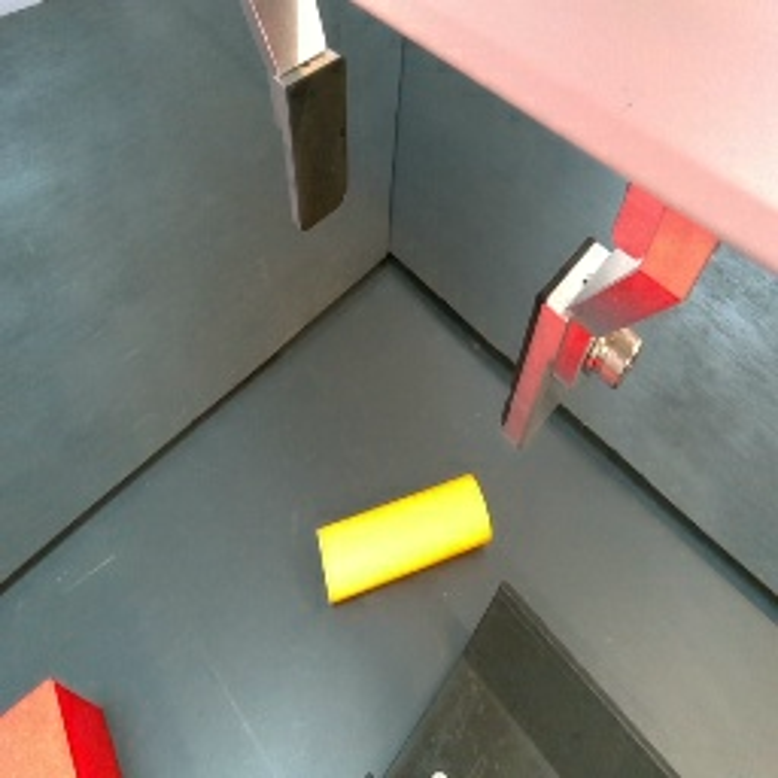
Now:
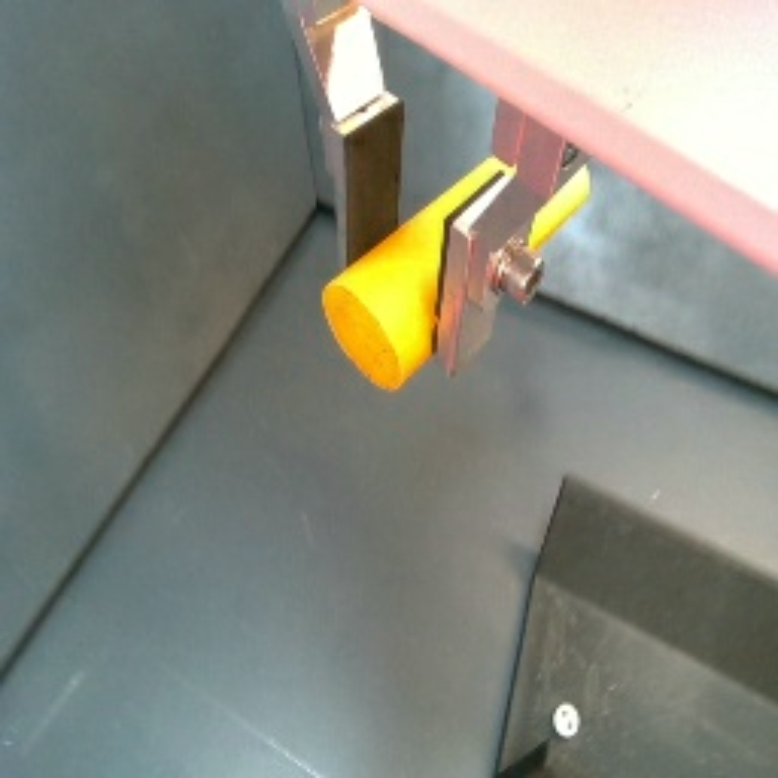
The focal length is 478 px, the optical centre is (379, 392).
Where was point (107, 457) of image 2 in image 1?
[167, 409]
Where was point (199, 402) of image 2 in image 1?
[246, 391]
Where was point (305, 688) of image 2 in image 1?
[253, 648]
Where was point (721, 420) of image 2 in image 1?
[710, 602]
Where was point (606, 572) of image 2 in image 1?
[520, 684]
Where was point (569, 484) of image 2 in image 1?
[504, 590]
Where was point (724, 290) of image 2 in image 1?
[746, 474]
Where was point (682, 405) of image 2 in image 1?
[672, 569]
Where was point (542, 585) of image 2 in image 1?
[465, 666]
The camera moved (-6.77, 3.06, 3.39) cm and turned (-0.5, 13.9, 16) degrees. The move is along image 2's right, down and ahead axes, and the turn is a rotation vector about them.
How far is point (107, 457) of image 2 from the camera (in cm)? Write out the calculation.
In image 1: (167, 409)
Lens distortion: small, but non-square pixels can throw off triangulation
Depth by eye ≈ 24.3 cm
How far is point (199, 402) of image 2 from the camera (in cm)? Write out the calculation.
In image 1: (246, 391)
Lens distortion: small
Without the rotation = (246, 391) rotated by (0.5, -13.9, -16) degrees = (116, 444)
Shift in x = 116 - 199 = -83 px
Pixels from centre = 116 - 379 = -263 px
Depth = (focal length * move right - pixels from centre * move ahead) / shift = (478 * (-6.77) - (-263) * 3.39) / (-83) = (-3236.06 - (-891.57)) / (-83) = -2344.49 / (-83) = 28.2 cm
